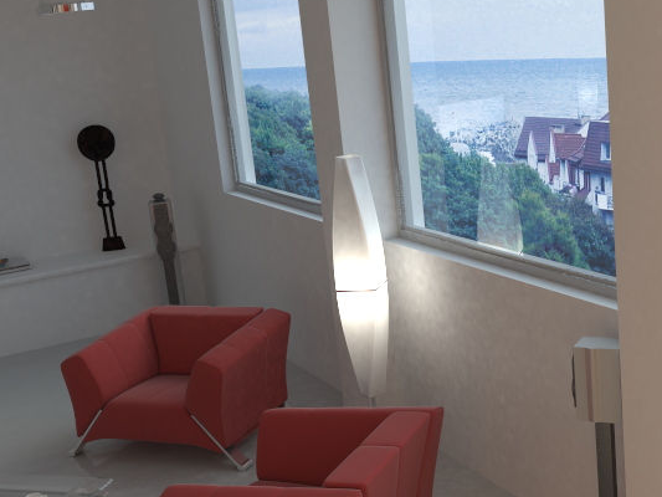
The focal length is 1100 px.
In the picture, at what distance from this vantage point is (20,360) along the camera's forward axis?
921 centimetres

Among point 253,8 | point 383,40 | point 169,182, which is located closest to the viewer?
point 383,40

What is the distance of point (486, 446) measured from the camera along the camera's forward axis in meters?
5.89

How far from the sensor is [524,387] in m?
5.43

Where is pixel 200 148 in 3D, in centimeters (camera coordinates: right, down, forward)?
(-110, -84, 940)

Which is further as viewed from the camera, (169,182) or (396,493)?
(169,182)

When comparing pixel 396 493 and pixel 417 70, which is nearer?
pixel 396 493

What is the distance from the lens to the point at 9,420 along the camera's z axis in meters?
7.78

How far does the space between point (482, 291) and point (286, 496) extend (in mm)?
1763

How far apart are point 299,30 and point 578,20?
299 centimetres

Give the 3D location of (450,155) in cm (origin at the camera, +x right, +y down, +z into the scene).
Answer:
(64, -50, 593)

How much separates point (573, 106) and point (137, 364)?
3.48 m

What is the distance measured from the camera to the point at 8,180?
9.80 metres

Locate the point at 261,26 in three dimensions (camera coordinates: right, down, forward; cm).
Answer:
(-50, -159, 801)

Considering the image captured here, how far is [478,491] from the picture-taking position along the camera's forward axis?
19.0ft

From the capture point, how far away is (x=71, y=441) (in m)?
7.23

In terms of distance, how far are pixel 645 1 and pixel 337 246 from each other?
256 cm

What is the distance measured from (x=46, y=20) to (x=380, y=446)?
639 centimetres

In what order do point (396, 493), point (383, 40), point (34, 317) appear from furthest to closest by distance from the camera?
point (34, 317), point (383, 40), point (396, 493)

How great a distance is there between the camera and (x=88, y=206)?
10.1 m

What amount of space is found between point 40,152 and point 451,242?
5079 millimetres

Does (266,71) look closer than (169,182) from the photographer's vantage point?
Yes

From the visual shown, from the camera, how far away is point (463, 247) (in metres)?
5.92
